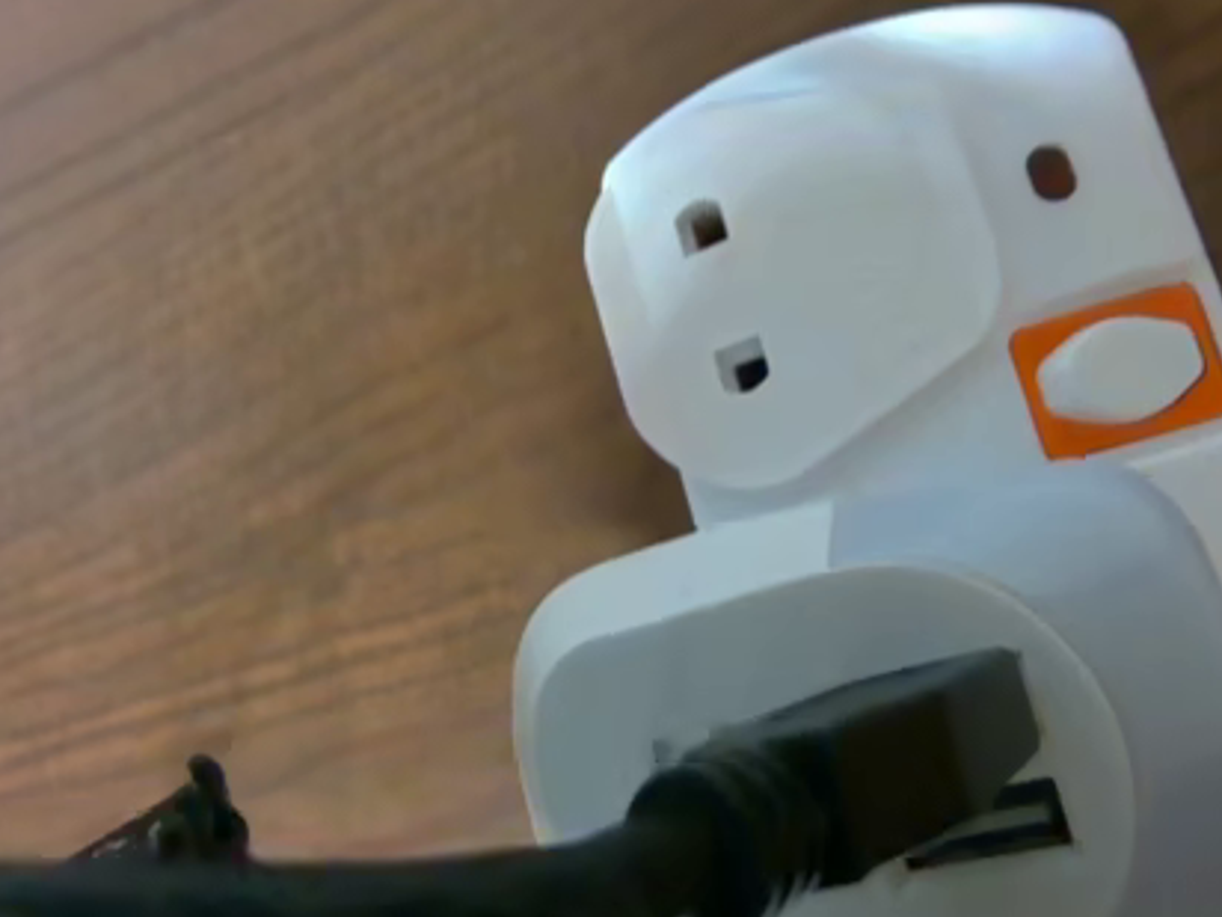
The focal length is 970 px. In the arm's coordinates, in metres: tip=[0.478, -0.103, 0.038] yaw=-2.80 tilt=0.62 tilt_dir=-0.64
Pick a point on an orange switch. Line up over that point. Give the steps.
Orange switch: pixel (1122, 372)
Spot straight below the gripper: (820, 750)
Offset right in the picture ≈ 0.040 m
Offset up in the picture ≈ 0.048 m
Picture right, in the arm's axes = (cos(yaw), sin(yaw)) = (cos(-2.80), sin(-2.80)) = (-0.942, -0.335)
Picture up, in the arm's axes = (-sin(yaw), cos(yaw)) = (0.335, -0.942)
Move = offset right × picture right + offset up × picture up = 0.040 × (-0.942, -0.335) + 0.048 × (0.335, -0.942) = (-0.022, -0.059) m
Target = tip + move = (0.478, -0.103) + (-0.022, -0.059) = (0.456, -0.162) m
Length of the move = √((-0.022)² + (-0.059)²) = 0.063 m
Lined up to begin with (within 0.02 m)? 0.063 ≥ 0.02, so no
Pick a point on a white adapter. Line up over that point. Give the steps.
White adapter: pixel (855, 639)
Spot straight below the gripper: (820, 750)
Offset right in the picture ≈ 0.018 m
Offset up in the picture ≈ 0.022 m
Picture right, in the arm's axes = (cos(yaw), sin(yaw)) = (cos(-2.80), sin(-2.80)) = (-0.942, -0.335)
Picture up, in the arm's axes = (-sin(yaw), cos(yaw)) = (0.335, -0.942)
Move = offset right × picture right + offset up × picture up = 0.018 × (-0.942, -0.335) + 0.022 × (0.335, -0.942) = (-0.010, -0.027) m
Target = tip + move = (0.478, -0.103) + (-0.010, -0.027) = (0.468, -0.130) m
Length of the move = √((-0.010)² + (-0.027)²) = 0.029 m
Lined up to begin with (within 0.02 m)? 0.029 ≥ 0.02, so no
